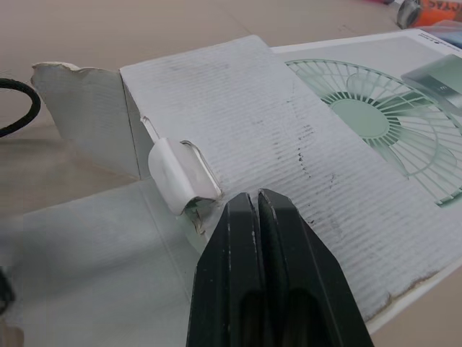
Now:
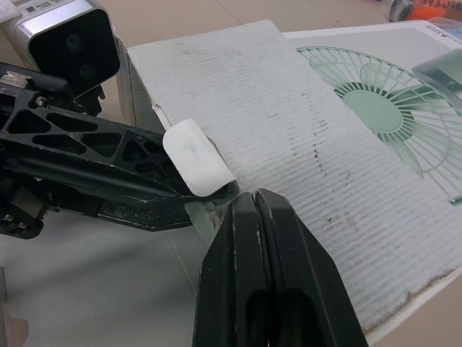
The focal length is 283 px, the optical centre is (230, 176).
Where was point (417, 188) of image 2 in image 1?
[402, 190]
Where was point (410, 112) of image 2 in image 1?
[397, 118]
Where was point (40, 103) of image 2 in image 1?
moved
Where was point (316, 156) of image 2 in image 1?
[300, 160]
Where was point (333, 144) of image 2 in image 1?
[317, 149]
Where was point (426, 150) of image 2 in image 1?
[413, 153]
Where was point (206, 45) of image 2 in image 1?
[196, 60]
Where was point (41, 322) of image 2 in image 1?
[34, 331]
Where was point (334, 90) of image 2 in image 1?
[320, 99]
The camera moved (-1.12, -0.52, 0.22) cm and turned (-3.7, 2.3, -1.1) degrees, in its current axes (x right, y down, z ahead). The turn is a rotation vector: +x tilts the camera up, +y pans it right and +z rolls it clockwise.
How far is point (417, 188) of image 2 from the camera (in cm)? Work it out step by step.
Match in image 1: (402, 190)
Lens distortion: small
Corrected for the turn = (402, 190) rotated by (3.7, -2.3, 1.1) degrees = (386, 175)
Shift in x = 386 − 417 = -31 px
Pixels from centre = 386 − 230 = 156 px
Depth = (focal length × move right − pixels from centre × move ahead) / shift = (283 × (-1.12) − 156 × 0.22) / (-31) = (-316.96 − 34.32) / (-31) = -351.28 / (-31) = 11.3 cm
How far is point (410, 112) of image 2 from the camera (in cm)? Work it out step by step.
Match in image 1: (397, 118)
Lens distortion: small
Corrected for the turn = (397, 118) rotated by (3.7, -2.3, 1.1) degrees = (386, 103)
Shift in x = 386 − 410 = -24 px
Pixels from centre = 386 − 230 = 156 px
Depth = (focal length × move right − pixels from centre × move ahead) / shift = (283 × (-1.12) − 156 × 0.22) / (-24) = (-316.96 − 34.32) / (-24) = -351.28 / (-24) = 14.6 cm
